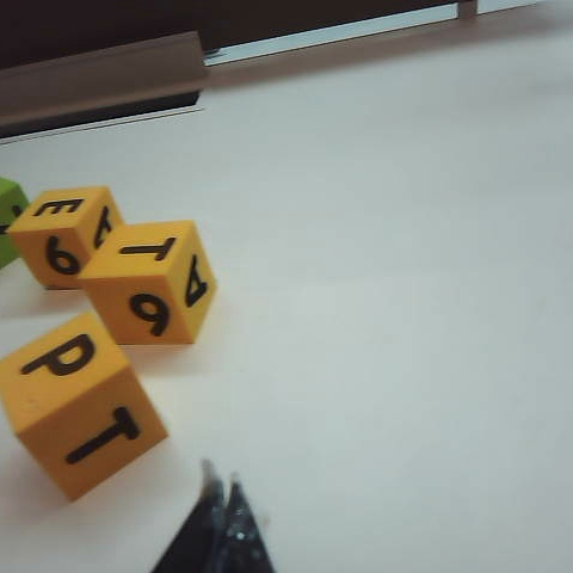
How far away from the viewer does the yellow cube near [79, 408] sit? Answer in m. Number only. Answer: 0.220
What is the longest measurement of the yellow cube near [79, 408]? Answer in m. Number only. Answer: 0.069
